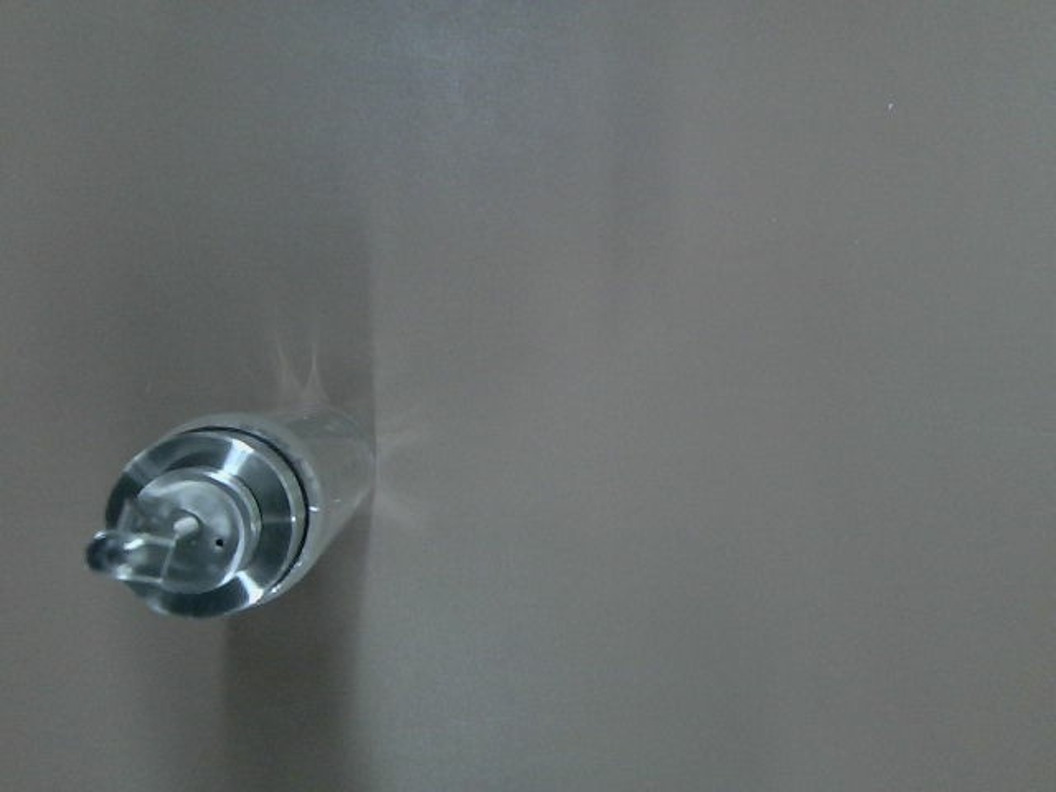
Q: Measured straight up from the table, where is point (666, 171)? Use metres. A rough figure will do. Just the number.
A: 0.00
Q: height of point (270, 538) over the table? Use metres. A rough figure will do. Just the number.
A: 0.16
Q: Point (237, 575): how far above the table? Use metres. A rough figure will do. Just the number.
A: 0.17
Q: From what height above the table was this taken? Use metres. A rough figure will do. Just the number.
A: 0.38
